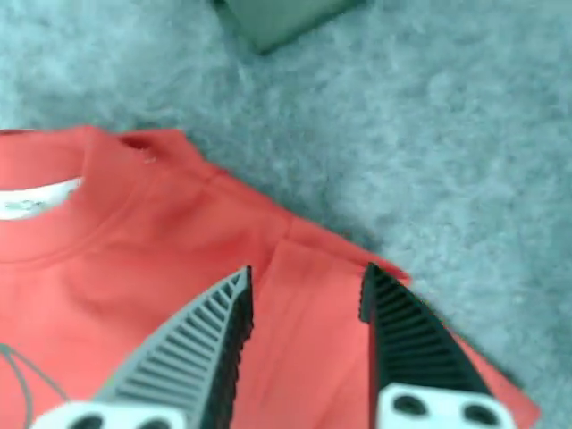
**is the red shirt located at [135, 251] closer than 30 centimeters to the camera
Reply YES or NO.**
YES

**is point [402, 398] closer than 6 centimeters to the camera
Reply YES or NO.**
NO

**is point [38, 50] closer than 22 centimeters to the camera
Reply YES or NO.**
YES

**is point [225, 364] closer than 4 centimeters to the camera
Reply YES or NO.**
NO

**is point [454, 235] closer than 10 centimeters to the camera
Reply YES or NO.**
NO

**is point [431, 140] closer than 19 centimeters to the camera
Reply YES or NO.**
YES

